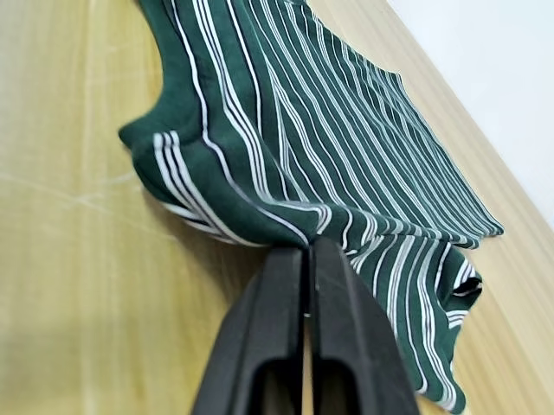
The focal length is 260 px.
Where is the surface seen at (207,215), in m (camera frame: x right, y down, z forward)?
(-0.030, -0.003, 0.107)

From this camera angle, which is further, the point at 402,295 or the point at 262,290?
the point at 402,295

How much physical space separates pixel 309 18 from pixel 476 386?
40.1 centimetres

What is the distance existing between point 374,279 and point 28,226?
6.98 inches

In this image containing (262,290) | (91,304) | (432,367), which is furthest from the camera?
(432,367)

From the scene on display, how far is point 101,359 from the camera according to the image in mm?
95

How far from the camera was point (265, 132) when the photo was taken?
0.175m

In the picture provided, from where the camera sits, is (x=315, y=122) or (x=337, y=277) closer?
(x=337, y=277)

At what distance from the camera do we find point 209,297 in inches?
4.41

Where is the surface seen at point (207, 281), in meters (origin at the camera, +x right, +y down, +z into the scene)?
(-0.031, 0.026, 0.114)

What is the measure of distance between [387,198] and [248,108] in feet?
0.466

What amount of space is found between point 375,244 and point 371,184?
0.236 feet

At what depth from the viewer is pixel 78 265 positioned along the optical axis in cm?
10.1

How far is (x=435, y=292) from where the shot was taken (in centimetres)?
20.4

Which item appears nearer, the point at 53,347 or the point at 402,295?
the point at 53,347

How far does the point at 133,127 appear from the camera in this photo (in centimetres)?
12.9

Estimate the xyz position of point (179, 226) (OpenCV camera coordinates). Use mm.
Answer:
(-46, 2, 121)

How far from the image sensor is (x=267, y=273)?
7.2 cm

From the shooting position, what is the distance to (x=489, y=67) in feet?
1.840

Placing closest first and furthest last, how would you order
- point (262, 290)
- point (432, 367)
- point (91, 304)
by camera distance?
point (262, 290)
point (91, 304)
point (432, 367)

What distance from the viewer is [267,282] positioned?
0.227 ft

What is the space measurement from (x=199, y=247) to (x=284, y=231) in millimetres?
51

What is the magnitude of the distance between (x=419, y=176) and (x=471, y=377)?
7.63 inches
